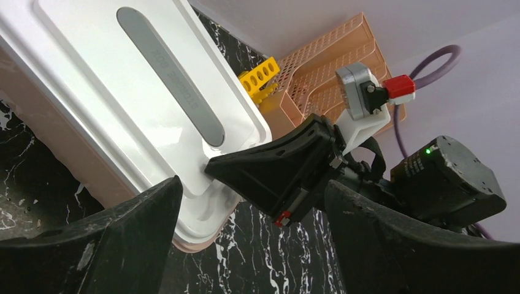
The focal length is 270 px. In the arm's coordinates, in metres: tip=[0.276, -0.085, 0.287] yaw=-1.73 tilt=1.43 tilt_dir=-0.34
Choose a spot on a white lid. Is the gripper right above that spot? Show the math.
White lid: at (71, 41)
Going straight down, the gripper lands at: (142, 212)
Gap right in the image ≈ -0.087 m
Gap up in the image ≈ 0.119 m
Image right, in the arm's axes = (cos(yaw), sin(yaw)) = (cos(-1.73), sin(-1.73)) = (-0.159, -0.987)
Image up, in the arm's axes = (-sin(yaw), cos(yaw)) = (0.987, -0.159)
Move = gap right * image right + gap up * image up = -0.087 * (-0.159, -0.987) + 0.119 * (0.987, -0.159) = (0.131, 0.067) m
Goal = tip + move = (0.276, -0.085) + (0.131, 0.067) = (0.407, -0.018) m
Length of the move = sqrt(0.131^2 + 0.067^2) = 0.147 m
Lined up (within 0.02 m)? 0.147 >= 0.02, so no
